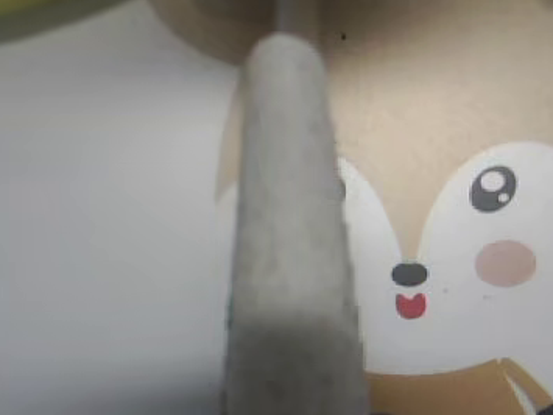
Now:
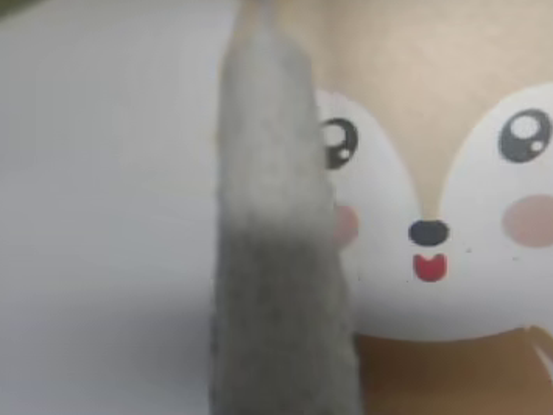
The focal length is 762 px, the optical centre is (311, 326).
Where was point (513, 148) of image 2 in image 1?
[483, 200]
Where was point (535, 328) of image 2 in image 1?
[506, 360]
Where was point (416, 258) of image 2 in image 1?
[398, 297]
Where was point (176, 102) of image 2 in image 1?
[177, 153]
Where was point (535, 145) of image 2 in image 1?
[501, 197]
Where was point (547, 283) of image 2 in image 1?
[515, 319]
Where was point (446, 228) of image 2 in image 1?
[425, 270]
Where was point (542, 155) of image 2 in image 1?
[508, 205]
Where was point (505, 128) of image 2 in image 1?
[475, 182]
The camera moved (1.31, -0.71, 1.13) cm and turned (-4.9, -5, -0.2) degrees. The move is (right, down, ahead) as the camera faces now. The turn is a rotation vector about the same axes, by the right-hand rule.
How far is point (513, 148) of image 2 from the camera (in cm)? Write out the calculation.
Same point in image 1: (483, 200)
Lens distortion: small
Without the rotation = (483, 200) rotated by (4.9, 5, 0.2) degrees = (559, 129)
Parallax in x = 559 − 513 = 46 px
Pixels from centre = 559 − 311 = 248 px
Depth = (focal length × move right − pixels from centre × move ahead) ÷ parallax = (762 × 1.31 − 248 × 1.13) ÷ 46 = (998.22 − 280.24) ÷ 46 = 717.98 ÷ 46 = 15.6 cm
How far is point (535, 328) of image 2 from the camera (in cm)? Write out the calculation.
Same point in image 1: (506, 360)
Lens distortion: small
Without the rotation = (506, 360) rotated by (4.9, 5, 0.2) degrees = (579, 296)
Parallax in x = 579 − 535 = 44 px
Pixels from centre = 579 − 311 = 268 px
Depth = (focal length × move right − pixels from centre × move ahead) ÷ parallax = (762 × 1.31 − 268 × 1.13) ÷ 44 = (998.22 − 302.84) ÷ 44 = 695.38 ÷ 44 = 15.8 cm
